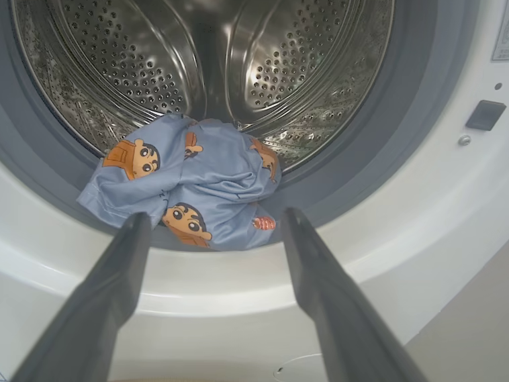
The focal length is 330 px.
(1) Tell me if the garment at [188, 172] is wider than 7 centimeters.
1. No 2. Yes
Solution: 2
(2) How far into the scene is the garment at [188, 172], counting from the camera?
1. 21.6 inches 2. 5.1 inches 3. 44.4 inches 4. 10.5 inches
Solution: 4
